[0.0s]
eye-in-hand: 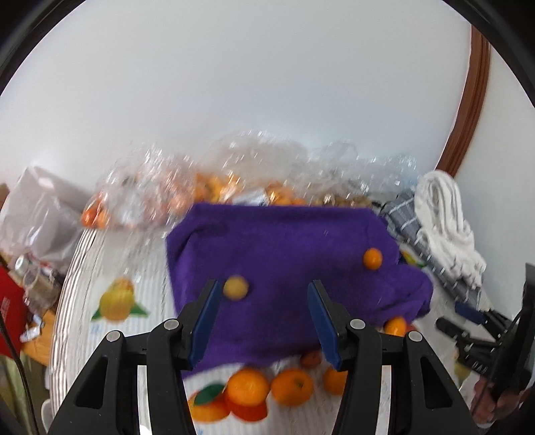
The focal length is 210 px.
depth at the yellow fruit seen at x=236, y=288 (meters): 0.224
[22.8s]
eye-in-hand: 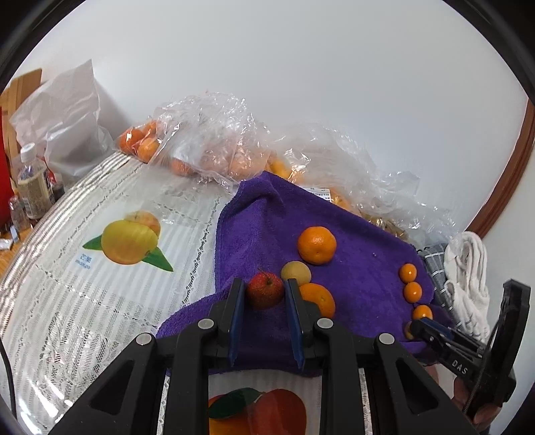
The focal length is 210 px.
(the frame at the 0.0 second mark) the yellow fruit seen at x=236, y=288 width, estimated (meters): 0.028
